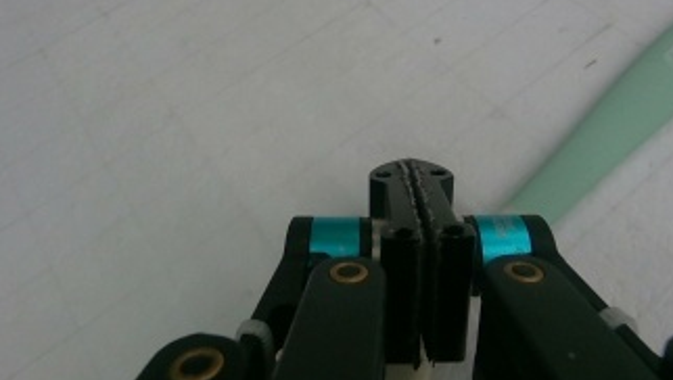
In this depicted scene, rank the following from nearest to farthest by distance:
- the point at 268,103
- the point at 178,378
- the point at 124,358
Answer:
1. the point at 178,378
2. the point at 124,358
3. the point at 268,103

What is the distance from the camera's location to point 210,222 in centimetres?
11.9

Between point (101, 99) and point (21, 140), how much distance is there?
0.03 m

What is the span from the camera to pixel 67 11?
0.537ft

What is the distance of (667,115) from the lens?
115 millimetres

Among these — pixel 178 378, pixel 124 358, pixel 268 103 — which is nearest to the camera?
pixel 178 378

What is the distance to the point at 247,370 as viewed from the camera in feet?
0.18

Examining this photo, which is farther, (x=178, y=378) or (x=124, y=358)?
(x=124, y=358)

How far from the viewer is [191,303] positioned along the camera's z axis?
0.11 m

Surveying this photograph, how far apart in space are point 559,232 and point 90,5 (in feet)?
0.56

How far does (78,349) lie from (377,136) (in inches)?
3.54

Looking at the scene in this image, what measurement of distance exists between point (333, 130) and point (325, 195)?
2.0 cm

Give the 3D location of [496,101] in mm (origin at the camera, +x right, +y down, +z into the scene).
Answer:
(45, -25, 125)

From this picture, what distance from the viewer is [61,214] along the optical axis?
0.13m

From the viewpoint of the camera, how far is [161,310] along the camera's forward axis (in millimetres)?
111

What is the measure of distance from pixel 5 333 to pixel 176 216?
48 millimetres

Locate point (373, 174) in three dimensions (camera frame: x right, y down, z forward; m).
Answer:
(0.008, -0.003, 0.094)

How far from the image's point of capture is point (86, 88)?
0.15 meters

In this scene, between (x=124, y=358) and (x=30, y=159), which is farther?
(x=30, y=159)

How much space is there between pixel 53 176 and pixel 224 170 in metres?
0.05

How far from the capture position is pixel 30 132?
141 mm

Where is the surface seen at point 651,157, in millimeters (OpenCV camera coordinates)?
(80, -8, 111)
